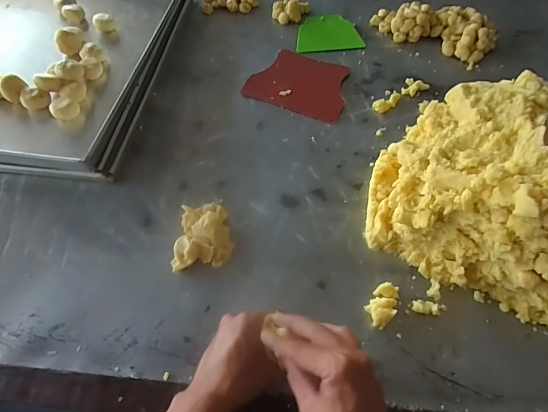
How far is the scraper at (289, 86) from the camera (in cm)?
67.1
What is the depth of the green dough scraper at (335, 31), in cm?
74.4
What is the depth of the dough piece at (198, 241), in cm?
50.2
